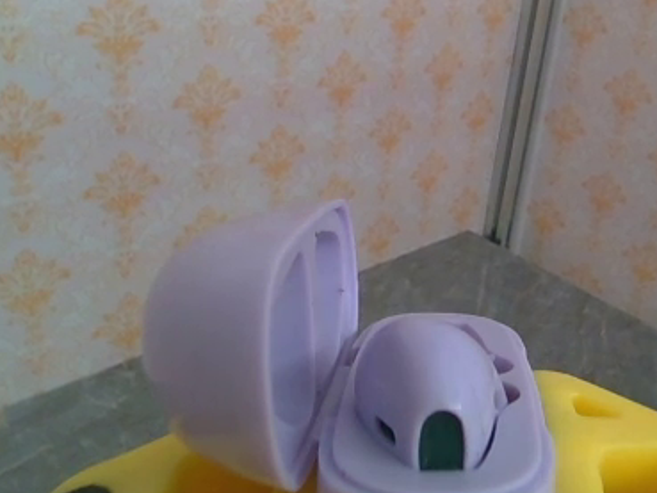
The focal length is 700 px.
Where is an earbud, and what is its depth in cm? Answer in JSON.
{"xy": [428, 385], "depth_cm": 5.5}
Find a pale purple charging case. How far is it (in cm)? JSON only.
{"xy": [266, 379], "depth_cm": 5.1}
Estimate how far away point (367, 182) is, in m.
0.741
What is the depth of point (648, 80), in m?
0.764
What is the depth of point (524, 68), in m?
0.845
